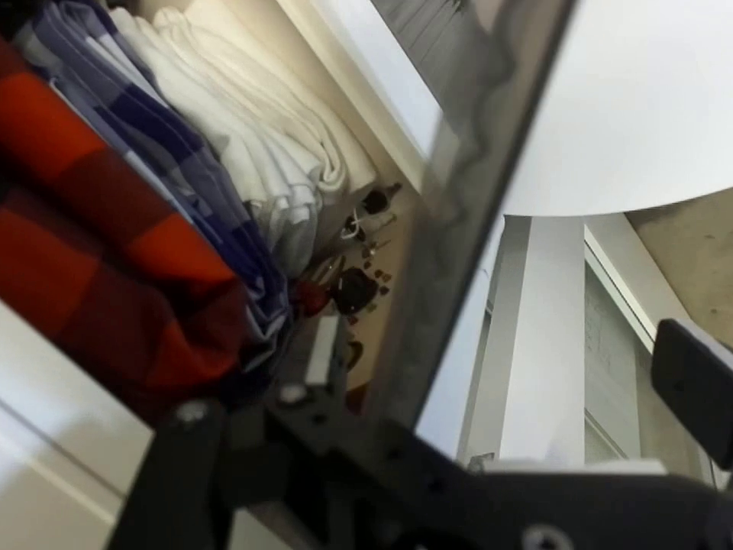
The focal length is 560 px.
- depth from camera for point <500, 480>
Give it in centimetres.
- 9.1 centimetres
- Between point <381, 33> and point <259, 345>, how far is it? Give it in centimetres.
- 18.4 centimetres
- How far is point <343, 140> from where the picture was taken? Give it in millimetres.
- 316 millimetres
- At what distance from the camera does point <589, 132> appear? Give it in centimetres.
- 58.4 centimetres
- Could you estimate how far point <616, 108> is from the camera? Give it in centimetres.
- 56.0 centimetres
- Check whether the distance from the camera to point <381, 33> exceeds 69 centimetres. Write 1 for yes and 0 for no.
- 0
